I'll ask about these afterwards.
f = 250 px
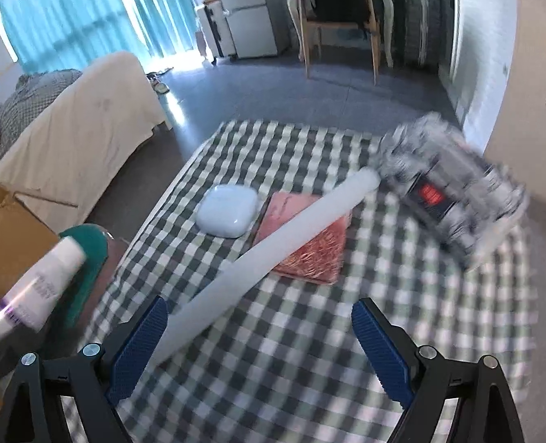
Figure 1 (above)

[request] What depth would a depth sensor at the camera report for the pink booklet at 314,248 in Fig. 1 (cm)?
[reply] As far as I can tell, the pink booklet at 314,248 in Fig. 1 is 17.6 centimetres from the camera.
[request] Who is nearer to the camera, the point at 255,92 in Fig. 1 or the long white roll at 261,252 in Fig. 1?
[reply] Between the long white roll at 261,252 in Fig. 1 and the point at 255,92 in Fig. 1, the nearer to the camera turns out to be the long white roll at 261,252 in Fig. 1.
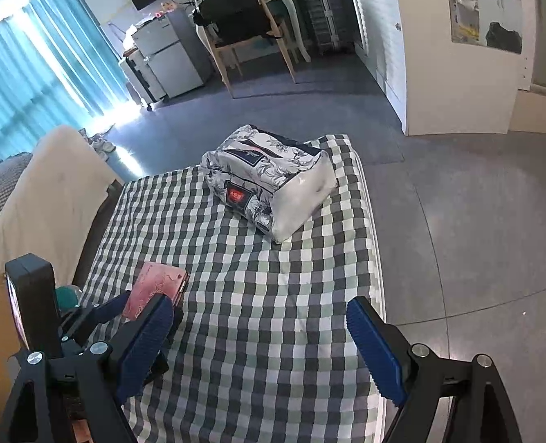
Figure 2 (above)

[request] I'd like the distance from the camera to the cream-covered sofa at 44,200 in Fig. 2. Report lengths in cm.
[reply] The depth at the cream-covered sofa at 44,200 in Fig. 2 is 84.4 centimetres.
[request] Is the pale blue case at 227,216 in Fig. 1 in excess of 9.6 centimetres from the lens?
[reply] yes
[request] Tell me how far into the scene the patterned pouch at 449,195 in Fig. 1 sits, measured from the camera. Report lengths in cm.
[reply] Seen from the camera, the patterned pouch at 449,195 in Fig. 1 lies at a depth of 15.3 centimetres.
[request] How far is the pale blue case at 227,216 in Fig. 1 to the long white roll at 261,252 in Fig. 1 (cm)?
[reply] The actual distance between the pale blue case at 227,216 in Fig. 1 and the long white roll at 261,252 in Fig. 1 is close to 4.5 centimetres.
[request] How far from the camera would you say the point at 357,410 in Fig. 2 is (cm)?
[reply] Along the camera's viewing axis, the point at 357,410 in Fig. 2 is 12.3 centimetres out.
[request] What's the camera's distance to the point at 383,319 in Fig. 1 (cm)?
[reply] The depth of the point at 383,319 in Fig. 1 is 8.8 centimetres.
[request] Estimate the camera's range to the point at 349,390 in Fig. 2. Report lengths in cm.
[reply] The image puts the point at 349,390 in Fig. 2 at a depth of 13.4 centimetres.
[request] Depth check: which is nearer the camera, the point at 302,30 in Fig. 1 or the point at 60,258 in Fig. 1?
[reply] When the point at 302,30 in Fig. 1 and the point at 60,258 in Fig. 1 are compared by distance to the camera, the closer is the point at 60,258 in Fig. 1.
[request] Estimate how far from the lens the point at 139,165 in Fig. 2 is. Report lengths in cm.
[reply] Relative to the camera, the point at 139,165 in Fig. 2 sits at a depth of 150.1 centimetres.
